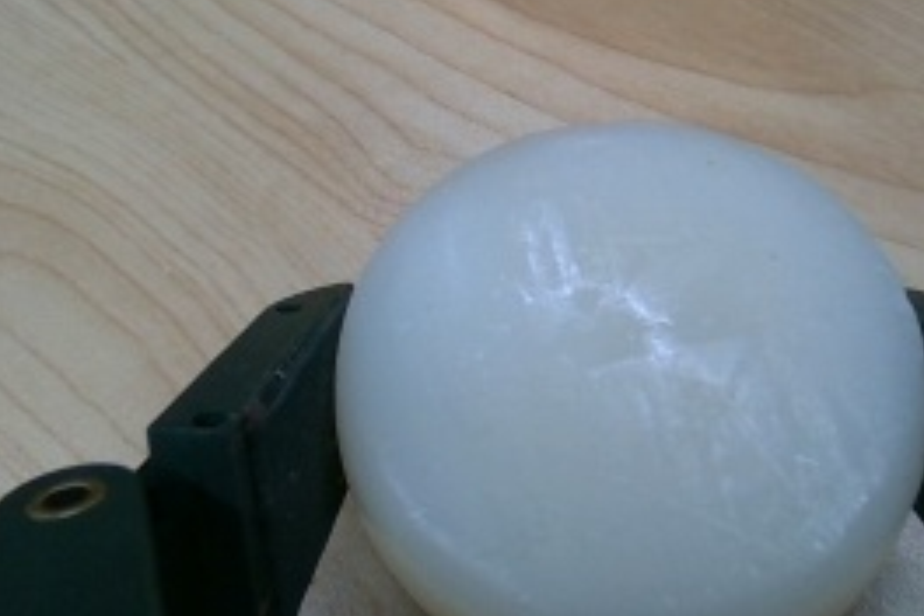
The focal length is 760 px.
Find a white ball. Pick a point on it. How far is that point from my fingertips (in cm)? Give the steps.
Where the fingertips would meet: pixel (612, 352), depth ≈ 11.2 cm
White ball: pixel (631, 376), depth ≈ 7.2 cm
Forward = object depth - fingertip depth = 7.2 - 11.2 = -4.0 cm
Right of the fingertips ≈ -0.1 cm
Down from the fingertips ≈ 0.0 cm
Straight-line distance = √(forward² + right² + down²) = √((-4.0)² + (-0.1)² + 0.0²) = 4.0 cm
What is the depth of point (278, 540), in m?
0.072
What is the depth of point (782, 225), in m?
0.081
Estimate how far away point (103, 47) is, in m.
0.152
